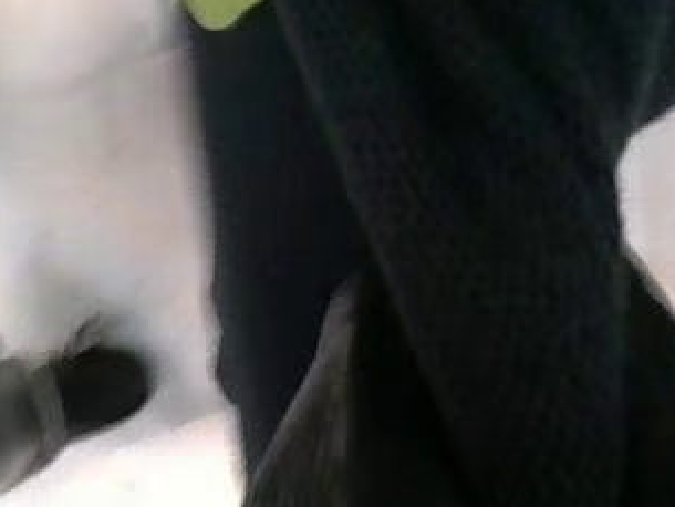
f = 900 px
The surface at (36, 240) lies at roughly 74.3 cm from the camera.
The surface at (140, 361) and the surface at (375, 107) differ in depth, and the closer of them is the surface at (375, 107).
From the viewpoint of this photo, the surface at (80, 125) is 75.3 cm away.
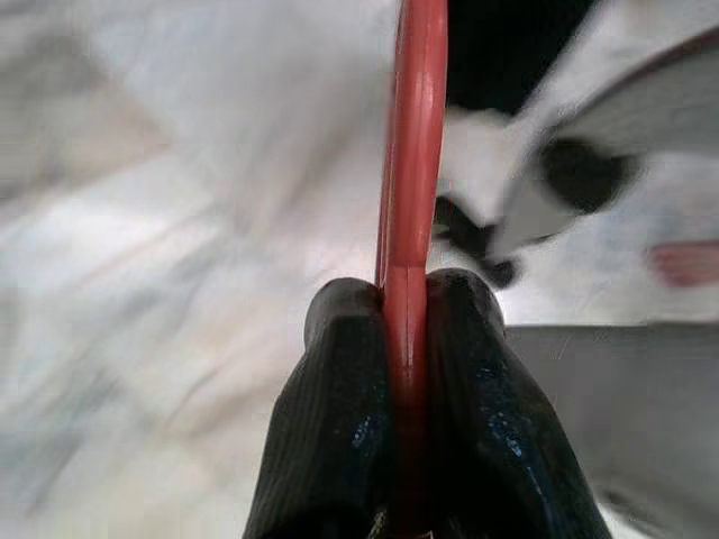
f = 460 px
The surface at (266, 17) lies at roughly 82.1 cm from the camera.
The surface at (407, 347) and the surface at (193, 448) differ in depth, and the closer of them is the surface at (407, 347).
From the viewpoint of this photo, the surface at (412, 245) is 8.0 cm away.
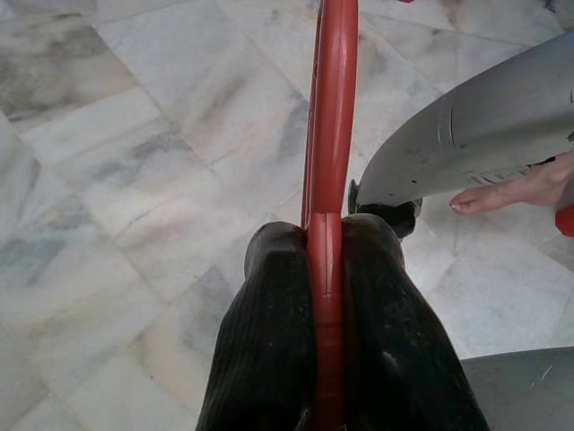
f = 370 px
The surface at (10, 317) lies at roughly 74.4 cm from the camera.
The surface at (106, 92) and the surface at (424, 55) differ in depth, and the closer of them is the surface at (106, 92).
From the viewpoint of this photo, the surface at (524, 264) is 89.2 cm away.
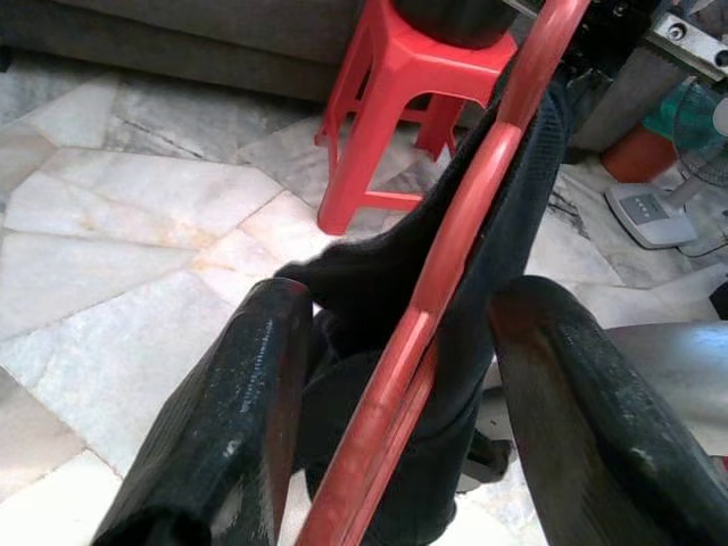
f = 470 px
The surface at (652, 263) lies at roughly 136.2 cm from the camera.
The surface at (627, 238) and the surface at (92, 336) differ in depth, and the closer of them is the surface at (92, 336).
From the viewpoint of this photo, the surface at (282, 221) is 99.9 cm away.
